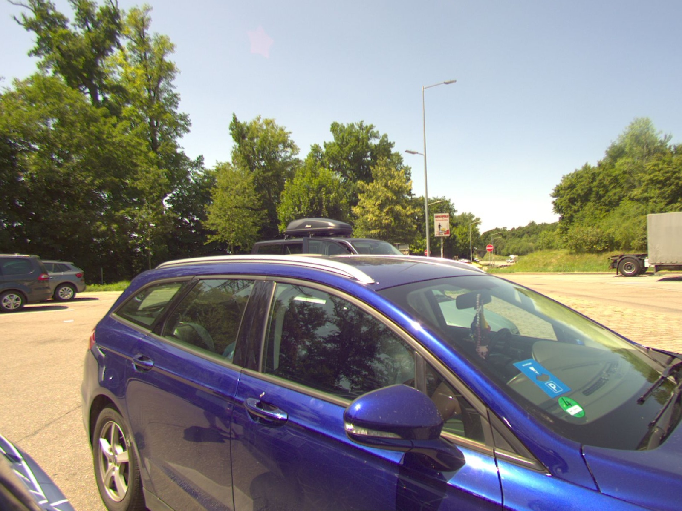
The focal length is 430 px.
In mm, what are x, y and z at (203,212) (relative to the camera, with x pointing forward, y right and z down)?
(32628, -10325, -3162)

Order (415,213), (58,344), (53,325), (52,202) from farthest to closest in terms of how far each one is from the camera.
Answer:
(52,202) > (415,213) > (53,325) > (58,344)

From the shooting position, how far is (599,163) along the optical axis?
47677mm

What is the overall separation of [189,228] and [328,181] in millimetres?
14467

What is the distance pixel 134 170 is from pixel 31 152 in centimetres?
543

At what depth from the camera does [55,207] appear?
2741 centimetres

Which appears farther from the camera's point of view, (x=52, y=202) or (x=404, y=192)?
(x=52, y=202)

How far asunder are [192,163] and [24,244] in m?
21.1

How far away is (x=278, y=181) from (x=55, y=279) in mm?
35704

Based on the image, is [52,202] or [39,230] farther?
[52,202]

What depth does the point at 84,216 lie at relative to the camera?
1004 inches

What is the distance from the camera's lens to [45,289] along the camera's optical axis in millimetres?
13819

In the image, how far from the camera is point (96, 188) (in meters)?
26.9

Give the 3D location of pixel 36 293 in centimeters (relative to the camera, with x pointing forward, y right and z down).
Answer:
(1357, -932, 112)

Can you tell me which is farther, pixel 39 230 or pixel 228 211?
pixel 228 211

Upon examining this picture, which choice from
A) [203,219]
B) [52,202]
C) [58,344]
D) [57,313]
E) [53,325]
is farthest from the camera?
[203,219]

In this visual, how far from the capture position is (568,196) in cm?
4556

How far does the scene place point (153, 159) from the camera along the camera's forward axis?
106 feet

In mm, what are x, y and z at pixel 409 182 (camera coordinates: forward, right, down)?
(24194, 3985, -4097)

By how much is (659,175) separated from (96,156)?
146ft

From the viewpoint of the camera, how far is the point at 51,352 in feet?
24.0

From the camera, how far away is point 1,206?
2380 centimetres

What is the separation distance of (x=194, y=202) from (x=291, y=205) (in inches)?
365
